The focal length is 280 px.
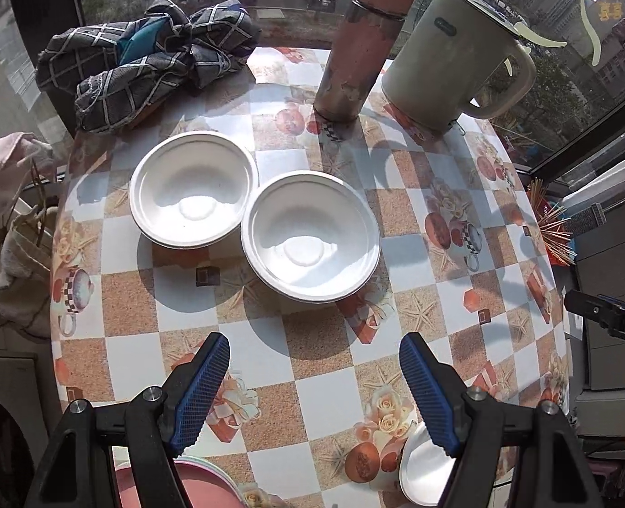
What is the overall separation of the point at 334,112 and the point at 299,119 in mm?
51

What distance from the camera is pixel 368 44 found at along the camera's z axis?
10.15 inches

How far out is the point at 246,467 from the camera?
22.3 cm

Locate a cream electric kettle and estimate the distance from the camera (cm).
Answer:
(456, 57), 31.1 cm

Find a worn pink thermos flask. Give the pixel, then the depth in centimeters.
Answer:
(364, 43), 25.8 centimeters

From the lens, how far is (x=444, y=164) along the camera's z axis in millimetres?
415

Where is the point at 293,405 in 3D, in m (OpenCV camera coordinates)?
(-0.020, 0.153, 0.256)

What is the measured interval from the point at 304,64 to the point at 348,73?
16.8 cm

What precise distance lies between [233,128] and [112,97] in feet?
0.57

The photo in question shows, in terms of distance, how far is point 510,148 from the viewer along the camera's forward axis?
1.26 meters

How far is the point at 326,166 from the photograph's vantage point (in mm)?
356

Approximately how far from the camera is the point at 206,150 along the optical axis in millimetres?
290

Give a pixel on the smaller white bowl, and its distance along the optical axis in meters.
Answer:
(194, 188), 0.303 meters

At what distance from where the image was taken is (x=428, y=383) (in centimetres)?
8.1

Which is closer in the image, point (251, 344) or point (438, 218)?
point (251, 344)

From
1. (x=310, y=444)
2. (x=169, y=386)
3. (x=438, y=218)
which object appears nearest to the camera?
(x=169, y=386)

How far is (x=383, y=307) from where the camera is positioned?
0.31 metres

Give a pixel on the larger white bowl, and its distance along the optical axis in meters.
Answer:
(310, 236), 0.318 meters

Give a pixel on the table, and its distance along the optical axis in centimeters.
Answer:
(330, 373), 27.6 centimeters

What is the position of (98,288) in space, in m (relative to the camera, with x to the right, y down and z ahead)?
(-0.235, 0.035, 0.241)

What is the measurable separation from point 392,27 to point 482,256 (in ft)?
1.12

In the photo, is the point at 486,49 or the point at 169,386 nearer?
the point at 169,386
